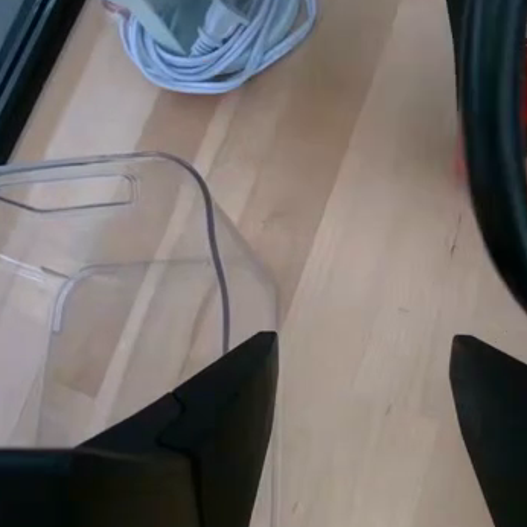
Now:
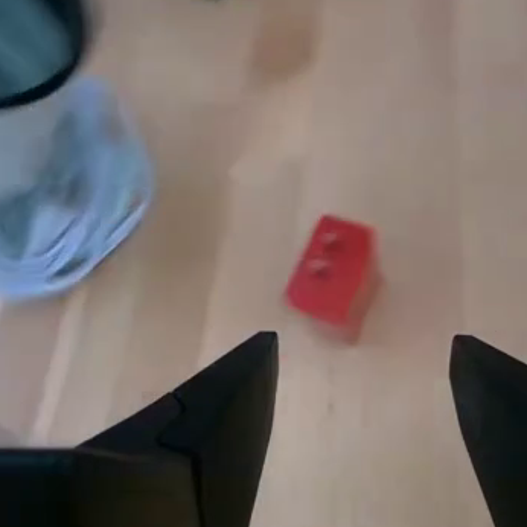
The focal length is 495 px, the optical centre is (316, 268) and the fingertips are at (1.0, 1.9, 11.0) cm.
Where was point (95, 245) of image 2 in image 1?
[253, 58]
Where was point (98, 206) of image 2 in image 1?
[265, 14]
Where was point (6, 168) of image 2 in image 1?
out of view
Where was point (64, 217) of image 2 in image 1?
[233, 18]
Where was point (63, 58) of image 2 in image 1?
out of view
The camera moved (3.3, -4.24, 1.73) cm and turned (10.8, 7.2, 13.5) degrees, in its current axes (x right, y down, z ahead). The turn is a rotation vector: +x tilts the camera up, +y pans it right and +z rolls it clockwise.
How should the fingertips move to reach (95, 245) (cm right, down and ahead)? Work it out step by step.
In image 1: (253, 58)
Lens distortion: small
Without the rotation = (253, 58) rotated by (-10.8, -7.2, -13.5) degrees = (158, 183)
Disparity in x = 158 - 95 = 63 px
Pixels from centre = 158 - 316 = -158 px
Depth = (focal length * move right - pixels from centre * move ahead) / disparity = (495 * 3.3 - (-158) * 1.73) / 63 = (1633.5 - (-273.34)) / 63 = 1906.84 / 63 = 30.3 cm
Right of the camera = (x - centre x) * depth / focal length = (95 - 316) * 30.3 / 495 = -13.5 cm
Down from the camera = (y - centre y) * depth / focal length = (245 - 268) * 30.3 / 495 = -1.4 cm
Offset = (right, down, depth) - fingertips = (-13.5, -1.4, 30.3) - (1.0, 1.9, 11.0) = (-14.5, -3.3, 19.3) cm
Is that point where the fingertips would close? no
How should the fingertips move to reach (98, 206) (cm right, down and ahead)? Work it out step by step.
In image 1: (265, 14)
Lens distortion: small
Without the rotation = (265, 14) rotated by (-10.8, -7.2, -13.5) degrees = (162, 142)
Disparity in x = 162 - 98 = 64 px
Pixels from centre = 162 - 316 = -154 px
Depth = (focal length * move right - pixels from centre * move ahead) / disparity = (495 * 3.3 - (-154) * 1.73) / 64 = (1633.5 - (-266.42)) / 64 = 1899.92 / 64 = 29.7 cm
Right of the camera = (x - centre x) * depth / focal length = (98 - 316) * 29.7 / 495 = -13.1 cm
Down from the camera = (y - centre y) * depth / focal length = (206 - 268) * 29.7 / 495 = -3.7 cm
Offset = (right, down, depth) - fingertips = (-13.1, -3.7, 29.7) - (1.0, 1.9, 11.0) = (-14.1, -5.6, 18.7) cm
Is that point where the fingertips would close? no
